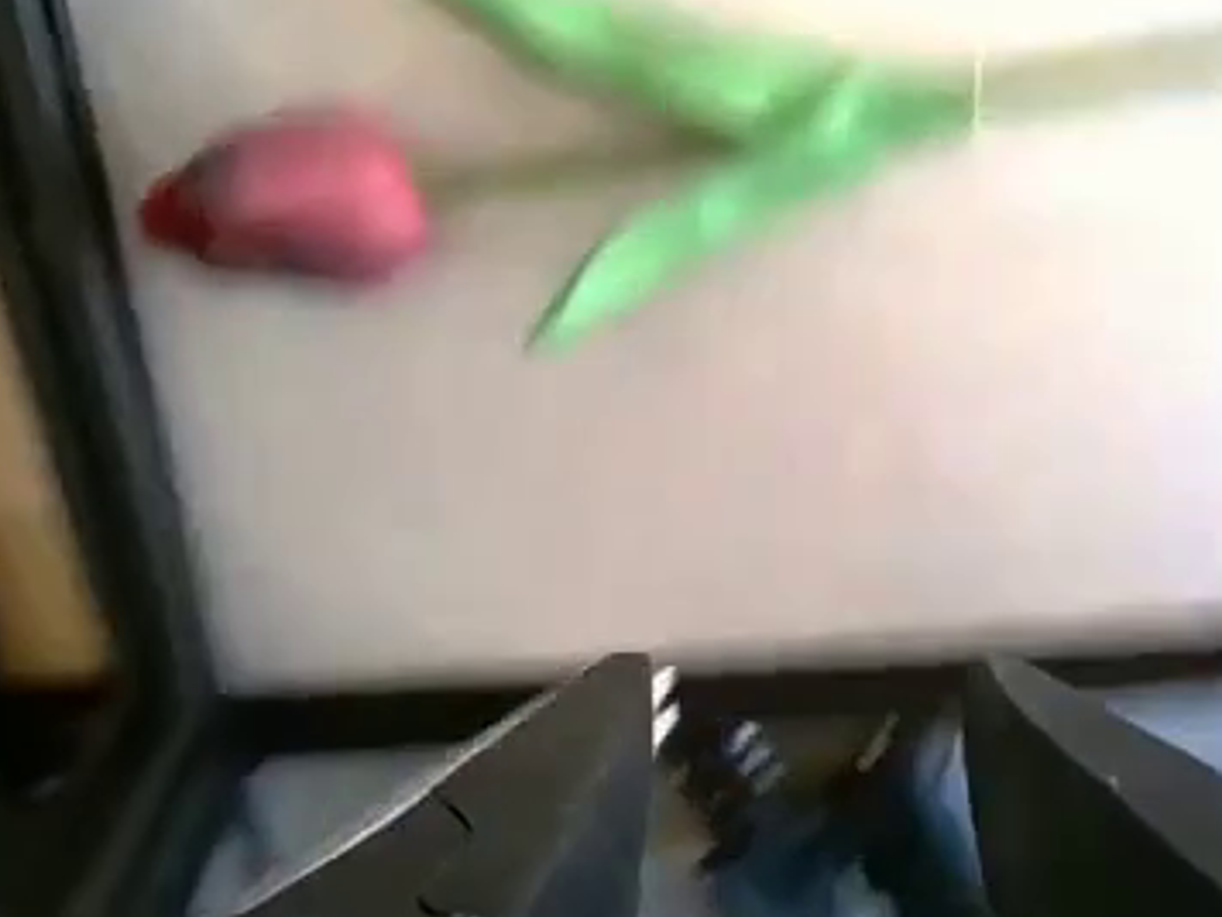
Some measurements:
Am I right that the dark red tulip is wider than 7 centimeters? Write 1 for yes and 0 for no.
0
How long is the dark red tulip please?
About 5.1 centimeters
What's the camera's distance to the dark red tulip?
About 19.9 centimeters
